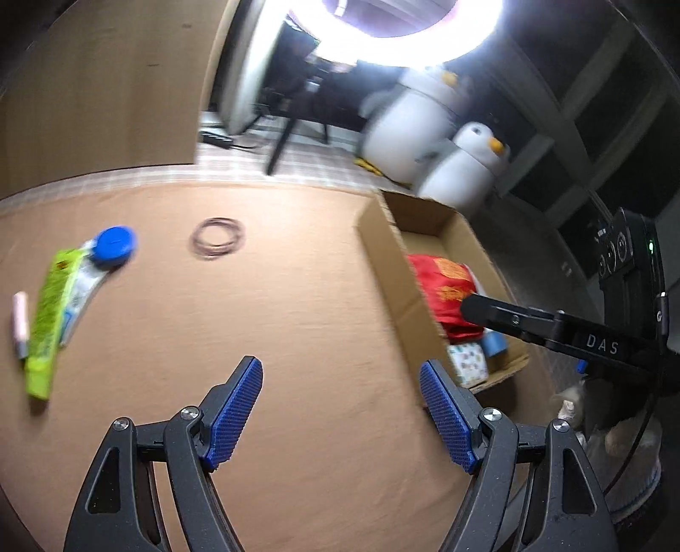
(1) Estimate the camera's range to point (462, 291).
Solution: ~0.278 m
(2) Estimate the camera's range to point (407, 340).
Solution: ~0.262 m
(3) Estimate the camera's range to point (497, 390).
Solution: ~0.299 m
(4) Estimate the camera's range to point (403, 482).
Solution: ~0.193 m
